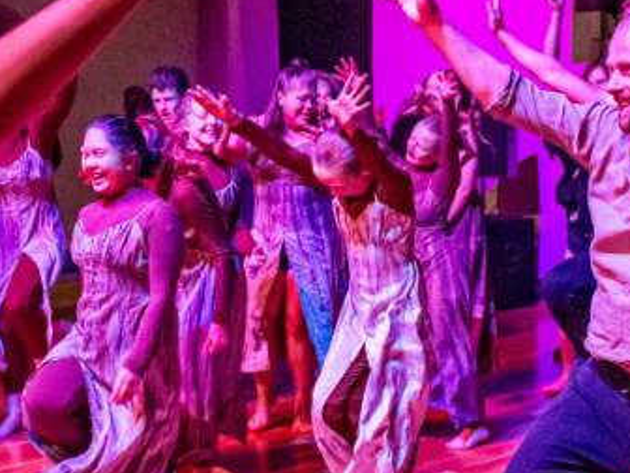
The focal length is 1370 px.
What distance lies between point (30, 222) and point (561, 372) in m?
2.99

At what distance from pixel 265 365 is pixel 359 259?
6.80 ft

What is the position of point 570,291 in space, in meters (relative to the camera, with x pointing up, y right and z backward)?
(-0.22, 1.04, -5.50)

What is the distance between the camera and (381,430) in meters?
4.39

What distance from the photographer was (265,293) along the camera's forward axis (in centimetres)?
681

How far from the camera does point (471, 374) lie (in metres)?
6.00

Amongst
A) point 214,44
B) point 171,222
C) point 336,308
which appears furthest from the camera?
point 214,44

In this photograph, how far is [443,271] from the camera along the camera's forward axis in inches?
247

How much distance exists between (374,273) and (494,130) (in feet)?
16.3

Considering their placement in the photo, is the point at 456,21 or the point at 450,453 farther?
the point at 456,21

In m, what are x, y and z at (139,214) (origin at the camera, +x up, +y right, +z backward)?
(0.07, -0.56, -4.41)

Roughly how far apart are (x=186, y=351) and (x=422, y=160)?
1564mm

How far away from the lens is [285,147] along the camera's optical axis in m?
4.71

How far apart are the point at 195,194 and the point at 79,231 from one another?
86 centimetres

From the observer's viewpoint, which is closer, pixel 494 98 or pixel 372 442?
pixel 494 98

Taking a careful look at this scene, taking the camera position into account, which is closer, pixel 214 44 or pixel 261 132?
pixel 261 132

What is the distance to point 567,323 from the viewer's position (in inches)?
223

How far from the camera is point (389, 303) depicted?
4.50 m

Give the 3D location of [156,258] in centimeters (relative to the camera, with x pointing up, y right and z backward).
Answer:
(-7, -49, -433)

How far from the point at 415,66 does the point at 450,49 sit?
7.47 m

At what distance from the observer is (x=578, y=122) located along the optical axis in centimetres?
311

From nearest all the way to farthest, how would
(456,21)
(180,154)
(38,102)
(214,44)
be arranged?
(38,102) < (180,154) < (456,21) < (214,44)

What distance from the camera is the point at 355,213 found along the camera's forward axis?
4602mm
